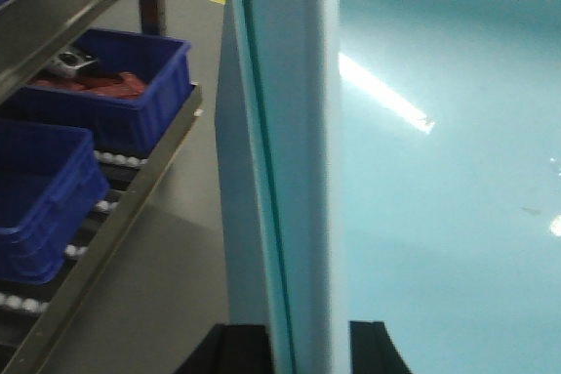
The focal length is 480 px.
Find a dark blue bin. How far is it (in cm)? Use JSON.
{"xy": [25, 227], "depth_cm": 86.6}
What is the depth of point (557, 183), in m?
0.232
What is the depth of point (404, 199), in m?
0.221
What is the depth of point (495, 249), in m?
0.219
